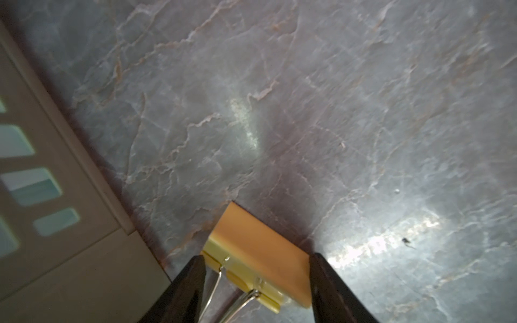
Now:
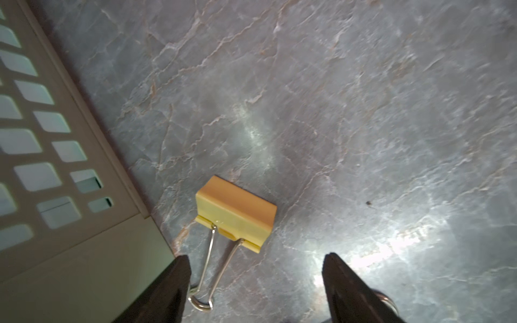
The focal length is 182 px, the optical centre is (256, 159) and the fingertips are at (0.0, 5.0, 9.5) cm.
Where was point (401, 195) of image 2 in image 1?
[448, 232]
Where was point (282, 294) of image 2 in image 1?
out of view
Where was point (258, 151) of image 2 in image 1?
[263, 165]
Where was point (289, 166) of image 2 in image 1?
[305, 188]
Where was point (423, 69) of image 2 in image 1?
[498, 66]
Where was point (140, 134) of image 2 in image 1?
[100, 134]
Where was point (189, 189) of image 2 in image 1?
[167, 210]
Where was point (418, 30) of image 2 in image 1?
[499, 9]
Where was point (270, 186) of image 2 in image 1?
[277, 213]
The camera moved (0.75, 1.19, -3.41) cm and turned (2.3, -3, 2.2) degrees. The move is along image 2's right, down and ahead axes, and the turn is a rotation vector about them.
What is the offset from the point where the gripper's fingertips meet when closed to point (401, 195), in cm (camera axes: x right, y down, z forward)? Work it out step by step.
Same point in image 1: (448, 232)
Lens distortion: small
With the camera's turn undone = (448, 232) rotated by (-2.3, 3, -2.2) degrees = (476, 237)
Shift in x = 476 - 401 = 75 px
Pixels from centre = 476 - 256 = 220 px
Depth = (focal length × move right - pixels from centre × move ahead) / shift = (182 × 0.75 - 220 × (-3.41)) / 75 = (136.5 - (-750.2)) / 75 = 886.7 / 75 = 11.8 cm
Right of the camera ≈ 9.4 cm
Down from the camera ≈ 2.1 cm
Offset = (right, down, depth) - fingertips = (9.4, 2.1, 11.8) - (0.0, 5.0, 9.5) = (9.4, -2.9, 2.3) cm
Would closing now pinch that exact spot? no
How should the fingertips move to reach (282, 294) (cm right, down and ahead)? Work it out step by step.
Same point in image 1: out of view, so can't triangulate
Depth ≈ 13.5 cm
Right of the camera ≈ 1.9 cm
Down from the camera ≈ 9.4 cm
Offset = (right, down, depth) - fingertips = (1.9, 9.4, 13.5) - (0.0, 5.0, 9.5) = (1.9, 4.4, 4.0) cm
Would closing now pinch that exact spot? no
